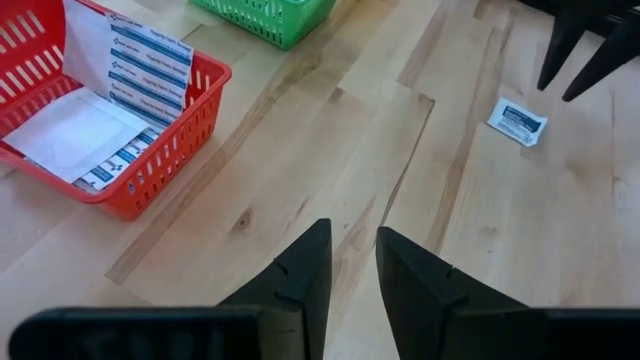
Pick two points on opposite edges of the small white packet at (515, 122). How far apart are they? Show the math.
Real span ~ 4.8 cm
Edges: (493, 112), (539, 134)
Apparent span = sqrt((539 - 493)**2 + (134 - 112)**2) = 51 px
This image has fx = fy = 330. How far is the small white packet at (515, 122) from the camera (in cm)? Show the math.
Distance from the camera = focal length * real span / apparent span = 330 * 4.8 / 51 = 31.1 cm
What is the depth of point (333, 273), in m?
0.203
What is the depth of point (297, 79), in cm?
29.0
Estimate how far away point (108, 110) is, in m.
0.222
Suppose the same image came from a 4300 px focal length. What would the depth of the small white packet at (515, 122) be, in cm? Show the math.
Distance from the camera = focal length * real span / apparent span = 4300 * 4.8 / 51 = 404.7 cm
